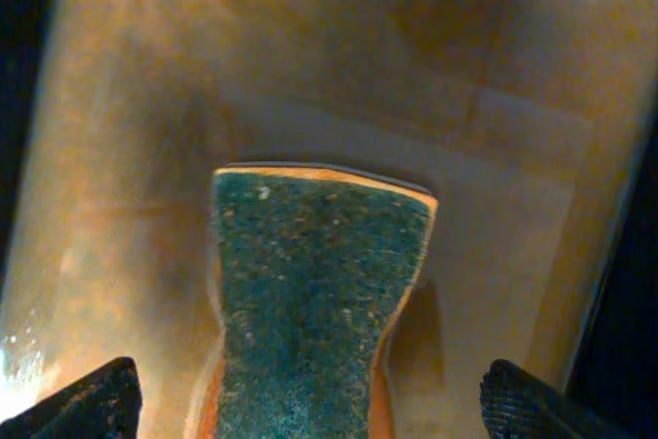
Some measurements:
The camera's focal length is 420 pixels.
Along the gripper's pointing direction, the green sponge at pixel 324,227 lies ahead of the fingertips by 0.7 in.
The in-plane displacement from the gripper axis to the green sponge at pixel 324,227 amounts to 0.2 in to the right and 1.2 in up.
